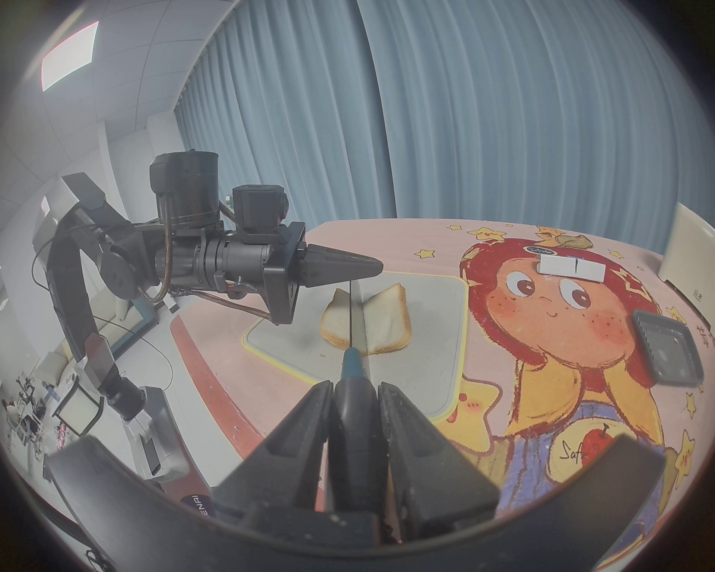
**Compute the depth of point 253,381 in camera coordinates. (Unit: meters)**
0.172 meters

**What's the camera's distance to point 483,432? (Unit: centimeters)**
9.8 centimeters

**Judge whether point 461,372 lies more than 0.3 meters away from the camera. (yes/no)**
no

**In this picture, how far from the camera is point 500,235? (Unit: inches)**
13.4 inches

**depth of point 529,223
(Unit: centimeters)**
68.8 centimeters

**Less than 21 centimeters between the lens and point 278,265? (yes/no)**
yes

